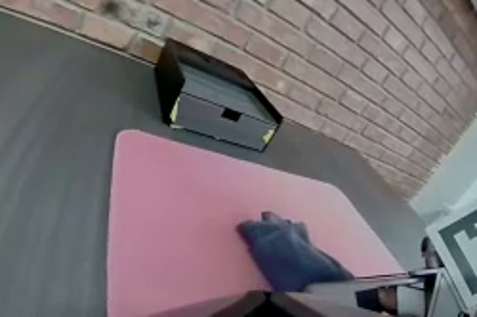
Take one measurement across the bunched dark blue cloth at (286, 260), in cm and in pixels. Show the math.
Actual span ~ 5.9 cm
Endpoints: (267, 279), (310, 238)
Span in the image = sqrt((310 - 267)**2 + (279 - 238)**2) = 59 px
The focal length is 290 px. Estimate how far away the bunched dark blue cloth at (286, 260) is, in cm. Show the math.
Depth = focal length * actual span / span in the image = 290 * 5.9 / 59 = 29.0 cm
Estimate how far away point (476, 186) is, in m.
1.196
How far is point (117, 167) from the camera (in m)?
0.291
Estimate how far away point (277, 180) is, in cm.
47.9
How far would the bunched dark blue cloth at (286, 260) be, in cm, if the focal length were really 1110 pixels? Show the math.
Depth = focal length * actual span / span in the image = 1110 * 5.9 / 59 = 111.0 cm
